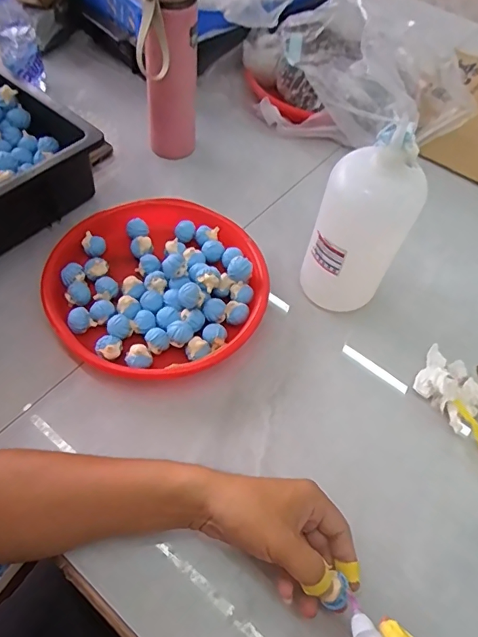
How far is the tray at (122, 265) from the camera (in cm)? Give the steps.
Opposite edges: (40, 289), (269, 289)
True span ≈ 26.9 cm
Span in pixels = 269 − 40 = 229 px
Focal length ≈ 460 px
Distance from the camera = focal length × true span / span in pixels = 460 × 26.9 / 229 = 54.0 cm
